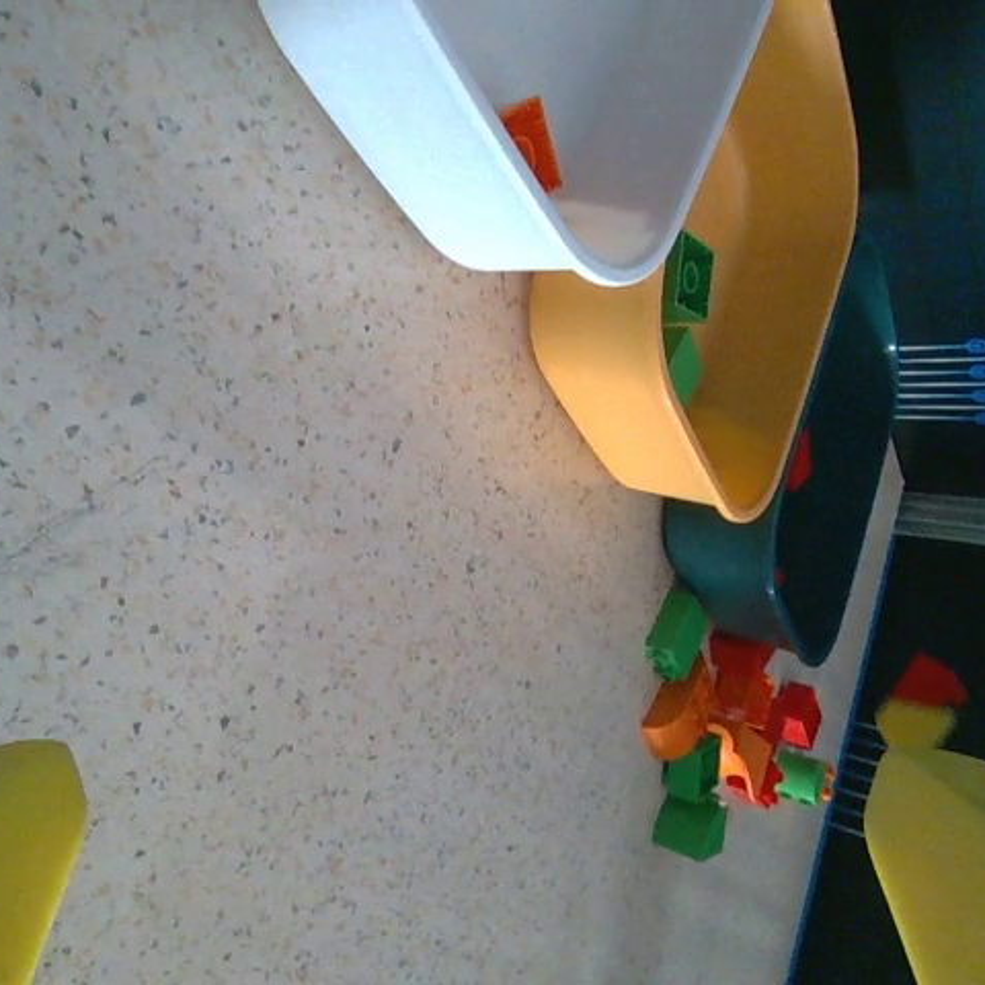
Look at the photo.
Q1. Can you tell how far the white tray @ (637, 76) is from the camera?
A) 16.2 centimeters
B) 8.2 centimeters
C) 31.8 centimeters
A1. C)

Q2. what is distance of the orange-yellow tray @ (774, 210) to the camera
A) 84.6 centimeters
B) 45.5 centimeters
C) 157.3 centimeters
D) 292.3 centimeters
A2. B)

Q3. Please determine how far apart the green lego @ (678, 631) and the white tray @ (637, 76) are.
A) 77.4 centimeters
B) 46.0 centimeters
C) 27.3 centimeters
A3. C)

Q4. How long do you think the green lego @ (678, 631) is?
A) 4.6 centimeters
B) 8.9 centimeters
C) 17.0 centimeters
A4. A)

